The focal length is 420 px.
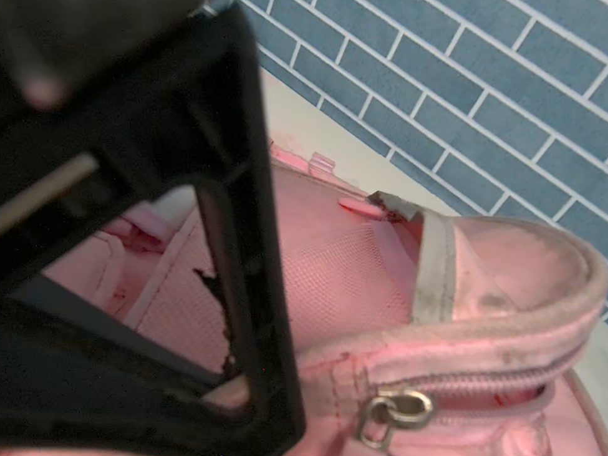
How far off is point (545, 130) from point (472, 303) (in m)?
0.472

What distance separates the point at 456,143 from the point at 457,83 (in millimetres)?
69

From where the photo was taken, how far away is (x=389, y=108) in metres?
0.570

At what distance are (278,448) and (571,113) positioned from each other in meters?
0.513

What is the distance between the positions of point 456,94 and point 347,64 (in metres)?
0.155

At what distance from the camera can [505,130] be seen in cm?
50.3

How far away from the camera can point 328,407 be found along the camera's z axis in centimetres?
9.1

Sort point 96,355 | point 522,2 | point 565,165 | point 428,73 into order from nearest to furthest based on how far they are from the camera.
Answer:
point 96,355
point 522,2
point 565,165
point 428,73

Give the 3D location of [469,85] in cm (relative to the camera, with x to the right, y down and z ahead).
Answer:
(20.5, -16.2, 50.6)

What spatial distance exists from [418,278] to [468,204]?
494mm

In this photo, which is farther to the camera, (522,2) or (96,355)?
(522,2)

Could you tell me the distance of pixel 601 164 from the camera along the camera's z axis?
0.462 m

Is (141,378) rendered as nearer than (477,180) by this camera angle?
Yes

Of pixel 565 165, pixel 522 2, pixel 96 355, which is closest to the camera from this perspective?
pixel 96 355

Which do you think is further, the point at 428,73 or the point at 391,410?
the point at 428,73

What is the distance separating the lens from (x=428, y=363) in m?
0.088

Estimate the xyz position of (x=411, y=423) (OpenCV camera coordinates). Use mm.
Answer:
(24, 40, 89)

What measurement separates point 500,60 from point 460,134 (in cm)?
9.1

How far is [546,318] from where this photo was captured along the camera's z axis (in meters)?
0.091

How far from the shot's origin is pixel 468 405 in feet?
0.320

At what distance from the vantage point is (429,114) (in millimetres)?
544

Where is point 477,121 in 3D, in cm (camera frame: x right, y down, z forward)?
(21.9, -12.3, 51.6)

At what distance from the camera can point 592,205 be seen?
0.481m
